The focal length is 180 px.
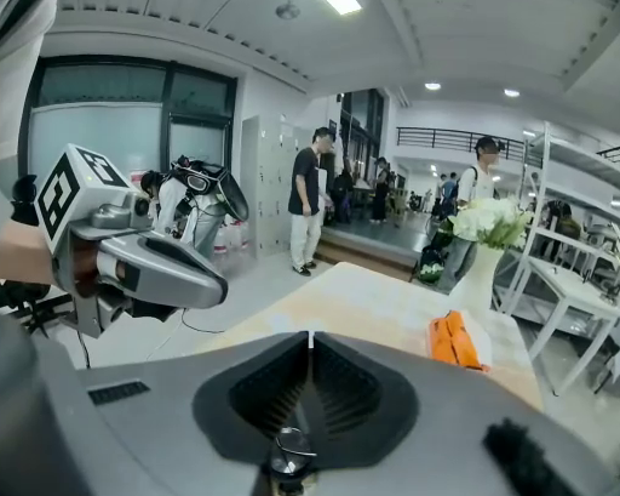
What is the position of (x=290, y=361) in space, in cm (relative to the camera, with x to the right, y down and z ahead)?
(-1.1, 6.0, 8.7)

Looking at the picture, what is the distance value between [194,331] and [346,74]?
144.83 inches

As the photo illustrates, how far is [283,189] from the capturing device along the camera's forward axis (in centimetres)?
242.1

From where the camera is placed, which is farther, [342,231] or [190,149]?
[342,231]

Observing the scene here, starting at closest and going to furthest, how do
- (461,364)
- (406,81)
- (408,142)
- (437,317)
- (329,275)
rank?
1. (461,364)
2. (437,317)
3. (329,275)
4. (406,81)
5. (408,142)

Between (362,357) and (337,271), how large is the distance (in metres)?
0.531

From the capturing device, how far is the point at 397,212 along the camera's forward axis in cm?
421.7

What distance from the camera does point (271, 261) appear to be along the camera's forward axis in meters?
2.401

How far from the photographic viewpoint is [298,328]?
1.157ft

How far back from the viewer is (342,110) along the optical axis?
347.5 centimetres

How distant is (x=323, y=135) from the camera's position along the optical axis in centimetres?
170.2

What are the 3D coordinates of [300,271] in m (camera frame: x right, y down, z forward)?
(-0.109, 0.277, 2.170)

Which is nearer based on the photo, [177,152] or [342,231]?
[177,152]

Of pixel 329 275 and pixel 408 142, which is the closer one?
pixel 329 275

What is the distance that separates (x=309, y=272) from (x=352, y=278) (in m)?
1.632

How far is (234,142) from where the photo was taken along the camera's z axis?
2205 millimetres

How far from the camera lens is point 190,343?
1113 mm

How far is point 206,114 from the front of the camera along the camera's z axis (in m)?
1.869

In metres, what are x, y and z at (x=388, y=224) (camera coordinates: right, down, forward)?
(1.677, -0.488, 3.703)

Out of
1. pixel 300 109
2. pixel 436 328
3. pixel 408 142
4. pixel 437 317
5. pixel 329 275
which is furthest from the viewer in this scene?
pixel 408 142

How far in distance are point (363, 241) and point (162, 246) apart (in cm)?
256.4

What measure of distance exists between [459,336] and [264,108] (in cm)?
302.2

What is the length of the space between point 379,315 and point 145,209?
1.495ft
